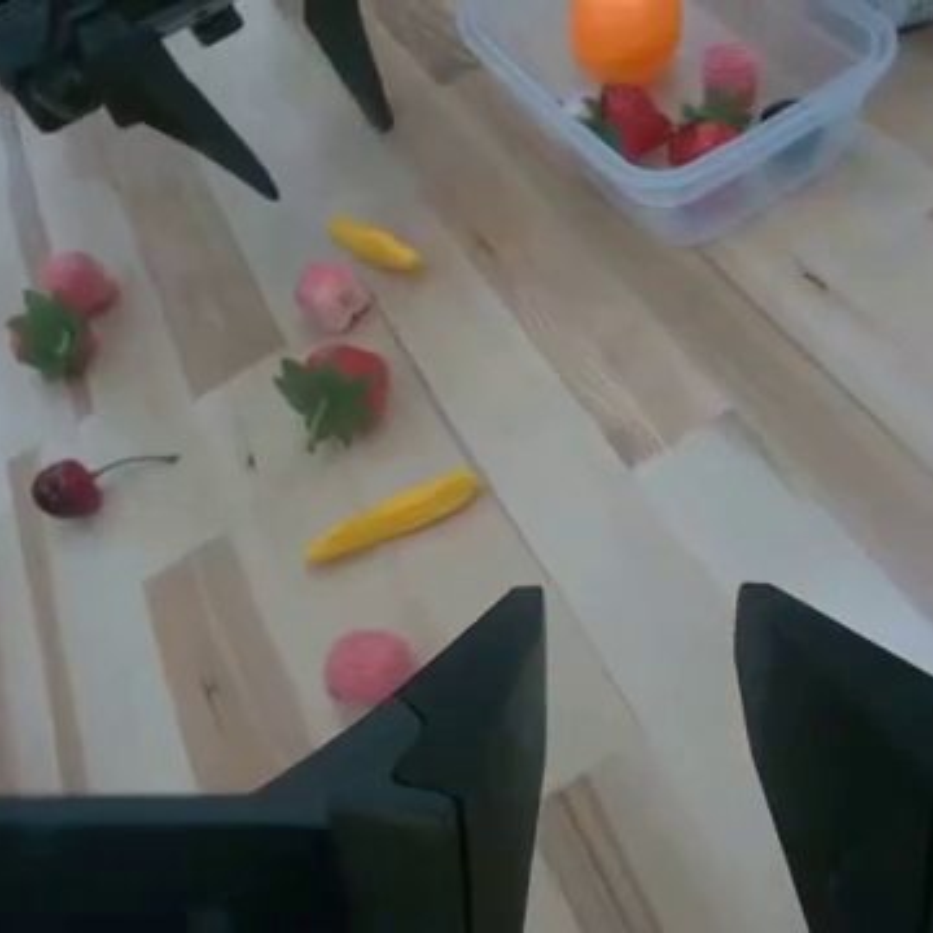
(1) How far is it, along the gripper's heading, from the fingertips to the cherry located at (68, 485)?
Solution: 0.214 m
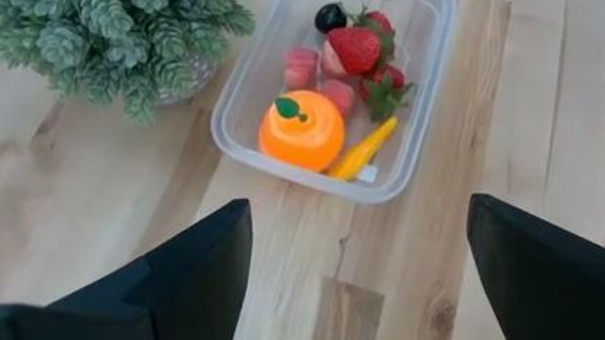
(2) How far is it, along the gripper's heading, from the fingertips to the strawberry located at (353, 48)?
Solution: 0.207 m
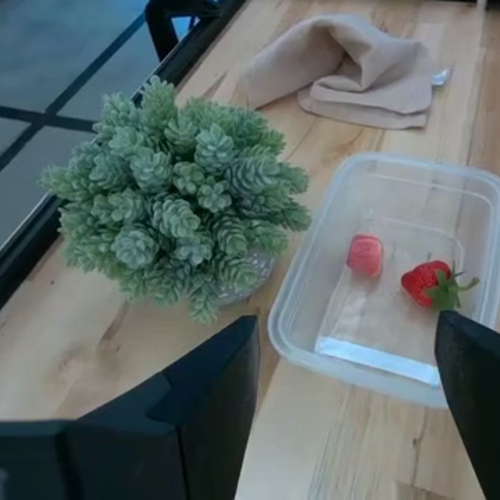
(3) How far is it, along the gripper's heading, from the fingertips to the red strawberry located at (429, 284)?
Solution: 0.176 m
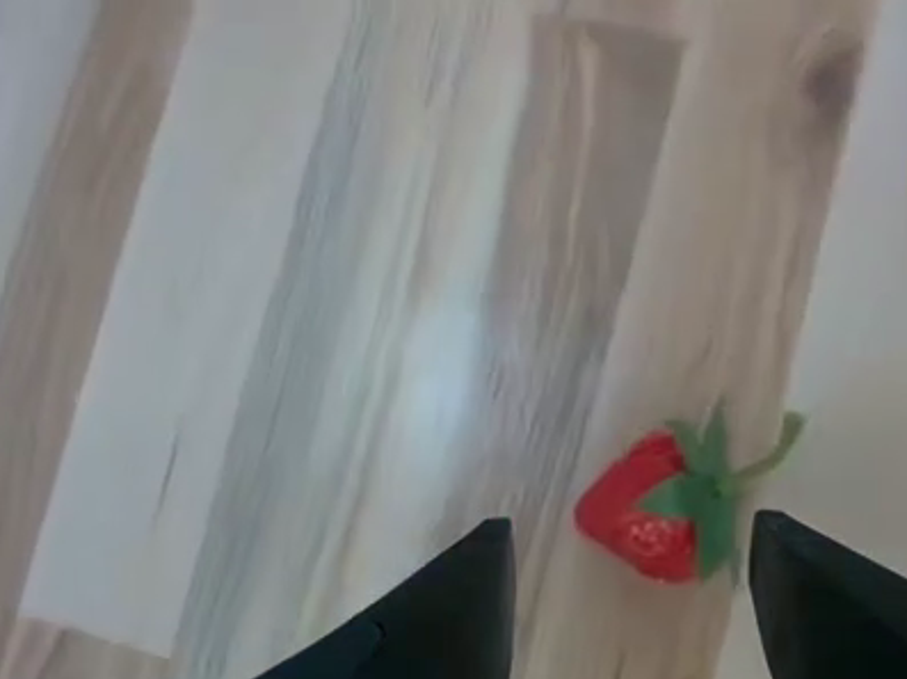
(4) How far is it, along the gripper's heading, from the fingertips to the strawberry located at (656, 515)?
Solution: 0.053 m
